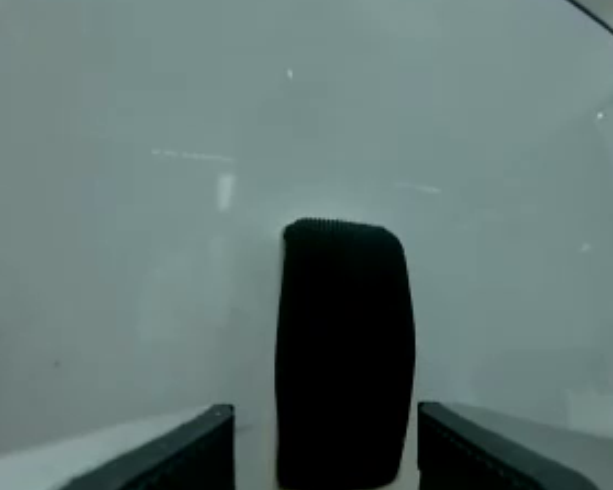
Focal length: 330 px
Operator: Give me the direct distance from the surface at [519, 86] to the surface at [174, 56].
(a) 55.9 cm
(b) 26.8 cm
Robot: (b) 26.8 cm
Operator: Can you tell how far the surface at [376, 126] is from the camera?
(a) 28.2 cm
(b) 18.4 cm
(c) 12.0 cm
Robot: (b) 18.4 cm
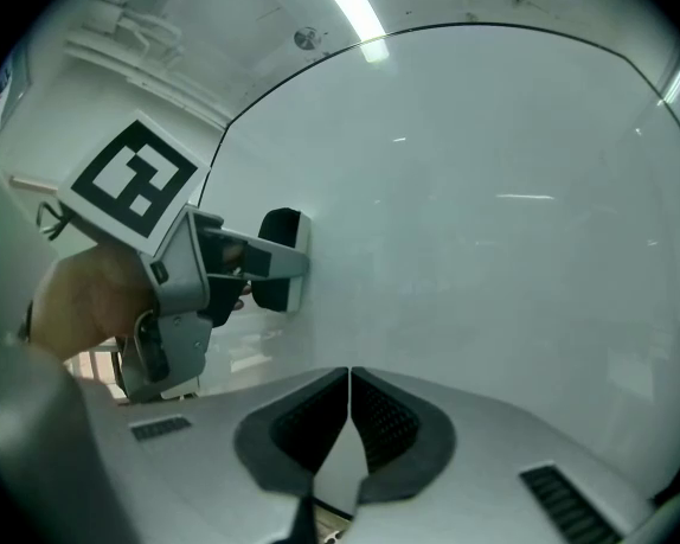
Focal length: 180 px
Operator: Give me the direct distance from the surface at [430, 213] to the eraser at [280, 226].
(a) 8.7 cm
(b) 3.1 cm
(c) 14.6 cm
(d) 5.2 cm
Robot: (c) 14.6 cm
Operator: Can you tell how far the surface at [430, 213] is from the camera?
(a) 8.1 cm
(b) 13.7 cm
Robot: (b) 13.7 cm
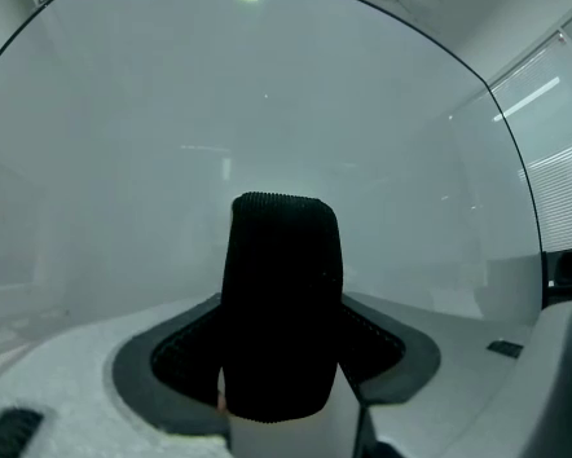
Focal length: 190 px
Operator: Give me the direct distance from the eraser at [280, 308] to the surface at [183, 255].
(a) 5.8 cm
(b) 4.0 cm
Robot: (a) 5.8 cm
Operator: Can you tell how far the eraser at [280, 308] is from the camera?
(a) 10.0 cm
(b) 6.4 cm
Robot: (a) 10.0 cm
